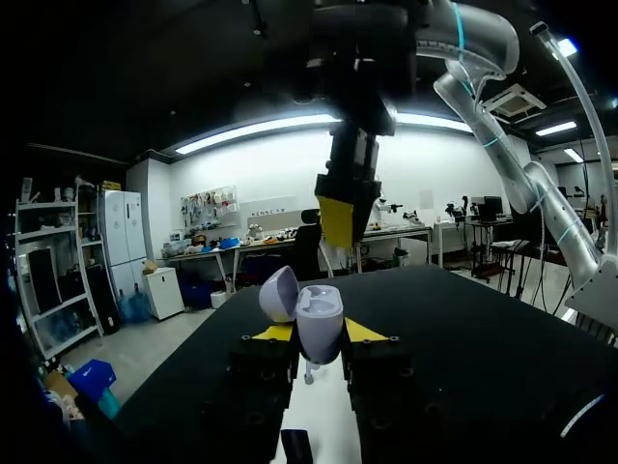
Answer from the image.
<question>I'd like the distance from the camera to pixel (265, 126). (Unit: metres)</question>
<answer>2.52</answer>
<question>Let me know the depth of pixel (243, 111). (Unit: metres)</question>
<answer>2.44</answer>
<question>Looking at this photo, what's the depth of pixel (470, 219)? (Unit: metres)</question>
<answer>2.50</answer>
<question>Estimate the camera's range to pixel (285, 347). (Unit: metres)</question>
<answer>0.08</answer>
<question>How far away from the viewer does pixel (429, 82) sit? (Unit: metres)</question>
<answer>2.32</answer>
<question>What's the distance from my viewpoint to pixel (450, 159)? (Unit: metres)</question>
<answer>2.97</answer>
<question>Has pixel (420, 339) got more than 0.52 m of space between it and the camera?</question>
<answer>No</answer>
